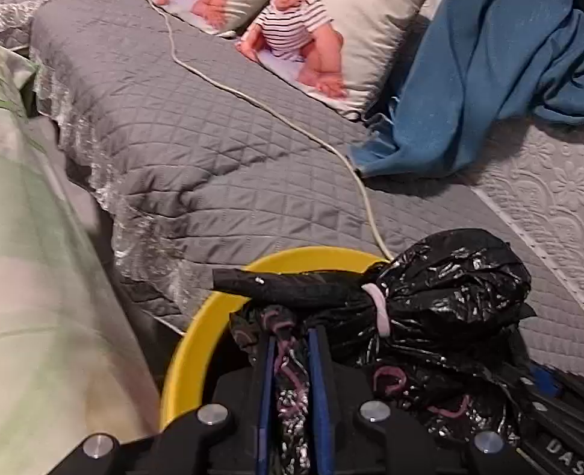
The surface at 480,210 and the surface at 553,436 are 27.7 in apart.
Between the surface at 553,436 and the surface at 212,319, the one that lies farther from the camera is the surface at 212,319.
The surface at 583,288 is at a depth of 26.1 in.
Out of the surface at 18,207 and the surface at 557,137, closest to the camera is the surface at 18,207.
The depth at the surface at 480,210 is 28.5 in.
Measured from the camera, the surface at 490,9 is 25.1 in away.
